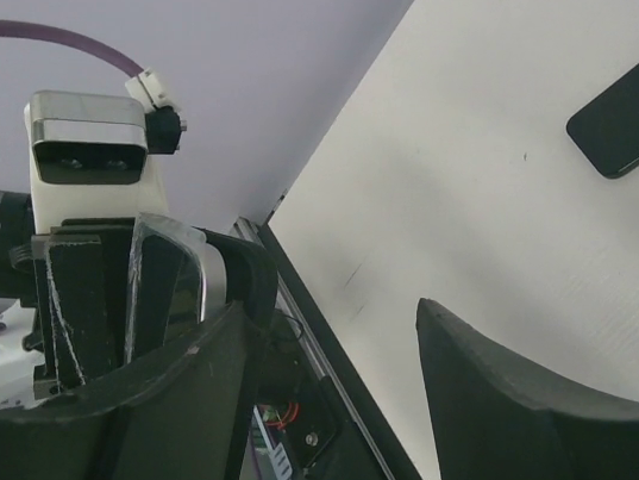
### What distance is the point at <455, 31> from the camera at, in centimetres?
about 52.9 centimetres

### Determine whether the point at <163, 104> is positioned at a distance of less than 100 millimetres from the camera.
no

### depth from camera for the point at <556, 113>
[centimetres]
about 40.2 centimetres

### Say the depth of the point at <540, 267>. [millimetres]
about 371 millimetres

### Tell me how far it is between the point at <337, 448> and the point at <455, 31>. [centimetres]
about 47.5 centimetres

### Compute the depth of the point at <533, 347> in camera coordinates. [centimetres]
about 35.6 centimetres

